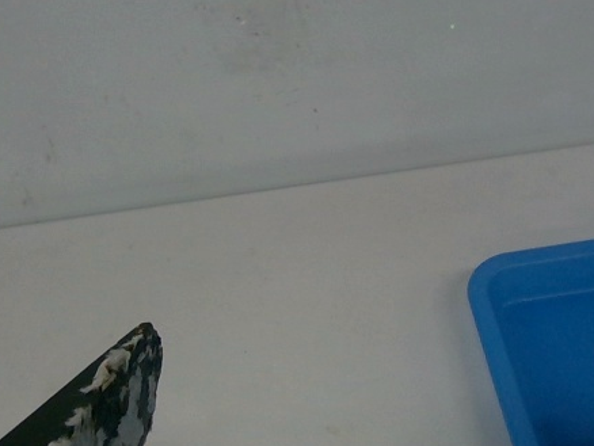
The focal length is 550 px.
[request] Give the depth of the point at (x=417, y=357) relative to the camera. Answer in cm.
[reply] Around 36.5 centimetres.
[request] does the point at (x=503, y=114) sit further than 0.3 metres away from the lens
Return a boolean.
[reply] True
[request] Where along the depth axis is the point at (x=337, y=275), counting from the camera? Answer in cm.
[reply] Close to 43.4 centimetres.
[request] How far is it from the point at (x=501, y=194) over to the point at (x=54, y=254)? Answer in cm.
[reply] approx 40.7 centimetres
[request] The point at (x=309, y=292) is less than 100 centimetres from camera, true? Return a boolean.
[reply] True
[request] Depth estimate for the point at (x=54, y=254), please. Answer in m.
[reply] About 0.524 metres from the camera.
